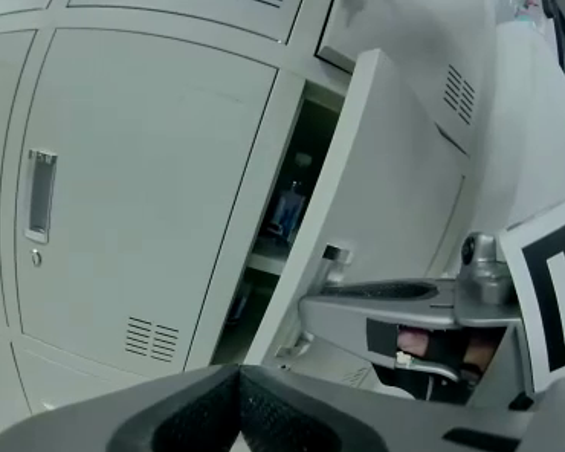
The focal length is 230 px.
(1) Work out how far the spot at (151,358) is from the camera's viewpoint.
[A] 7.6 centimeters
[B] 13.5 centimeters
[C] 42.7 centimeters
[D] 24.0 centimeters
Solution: D
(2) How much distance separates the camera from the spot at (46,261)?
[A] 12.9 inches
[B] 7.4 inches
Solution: B
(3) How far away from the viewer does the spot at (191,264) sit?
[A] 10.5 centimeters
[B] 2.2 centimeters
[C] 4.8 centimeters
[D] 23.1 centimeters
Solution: D
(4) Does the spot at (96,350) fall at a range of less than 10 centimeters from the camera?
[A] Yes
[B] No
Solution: B
